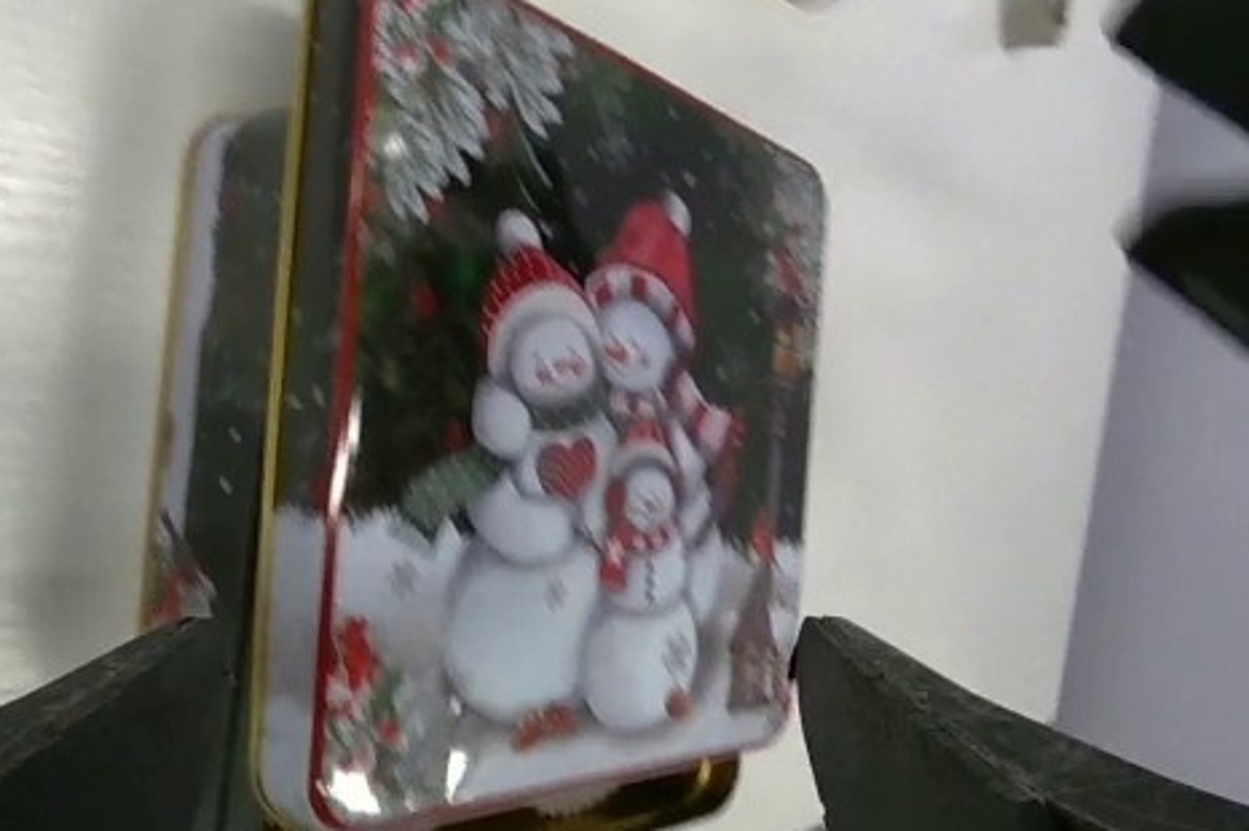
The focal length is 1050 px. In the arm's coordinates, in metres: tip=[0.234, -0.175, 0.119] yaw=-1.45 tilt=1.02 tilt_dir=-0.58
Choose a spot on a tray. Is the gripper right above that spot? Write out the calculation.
Tray: at (537, 446)
Spot straight below the gripper: (263, 566)
Offset right in the picture ≈ 0.060 m
Offset up in the picture ≈ 0.018 m
Picture right, in the arm's axes = (cos(yaw), sin(yaw)) = (cos(-1.45), sin(-1.45)) = (0.121, -0.993)
Picture up, in the arm's axes = (-sin(yaw), cos(yaw)) = (0.993, 0.121)
Move = offset right · picture right + offset up · picture up = 0.060 · (0.121, -0.993) + 0.018 · (0.993, 0.121) = (0.025, -0.057) m
Goal = tip + move = (0.234, -0.175) + (0.025, -0.057) = (0.259, -0.232) m
Length of the move = √(0.025² + (-0.057)²) = 0.062 m
Lined up (within 0.02 m)? 0.062 ≥ 0.02, so no
